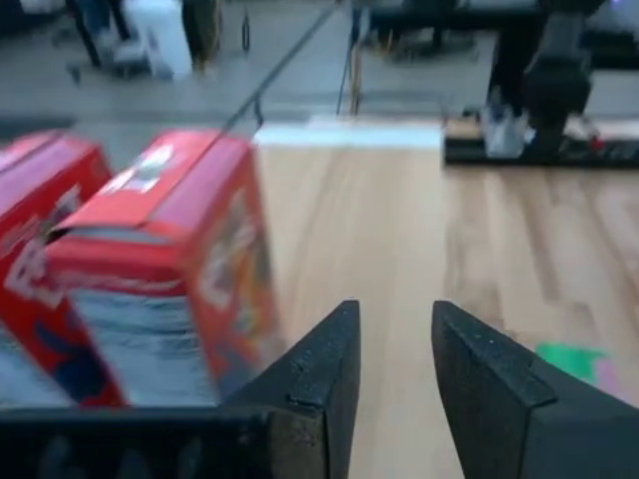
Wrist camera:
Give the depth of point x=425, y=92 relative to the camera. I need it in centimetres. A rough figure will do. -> It's 312 centimetres away.
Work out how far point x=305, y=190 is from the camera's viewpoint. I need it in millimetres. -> Somewhere near 366 millimetres.
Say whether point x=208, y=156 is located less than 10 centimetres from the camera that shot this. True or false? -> false
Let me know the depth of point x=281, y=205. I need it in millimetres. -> Maybe 353 millimetres.
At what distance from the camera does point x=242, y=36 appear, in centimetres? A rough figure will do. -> Estimated at 460 centimetres.
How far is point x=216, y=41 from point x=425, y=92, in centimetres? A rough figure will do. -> About 206 centimetres.
